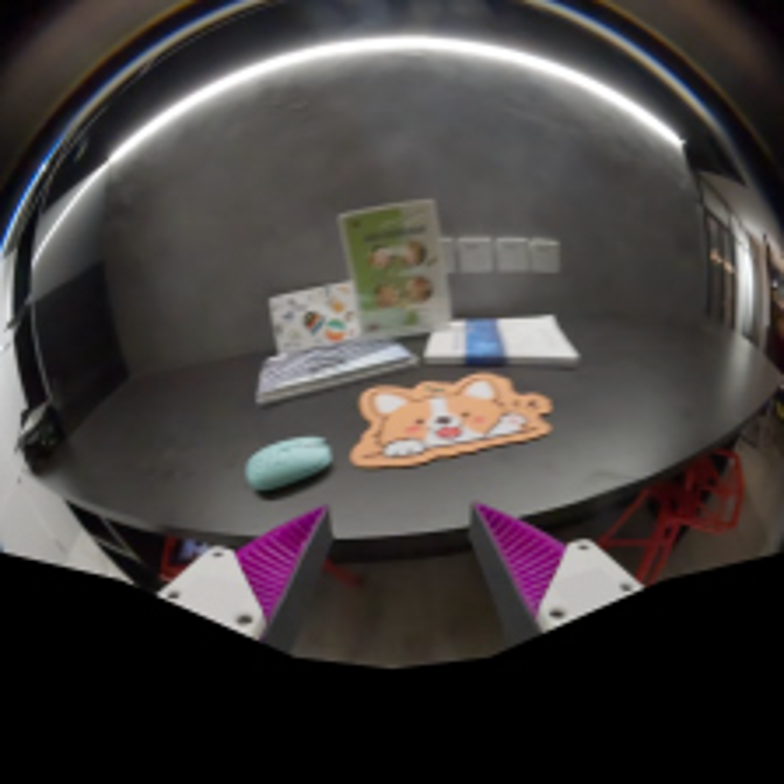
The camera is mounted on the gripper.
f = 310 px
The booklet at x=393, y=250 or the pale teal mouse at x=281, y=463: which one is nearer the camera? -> The nearer one is the pale teal mouse.
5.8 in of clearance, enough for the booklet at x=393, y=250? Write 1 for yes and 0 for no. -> 0
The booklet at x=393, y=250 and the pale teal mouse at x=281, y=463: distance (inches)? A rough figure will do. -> Straight line: 20 in.
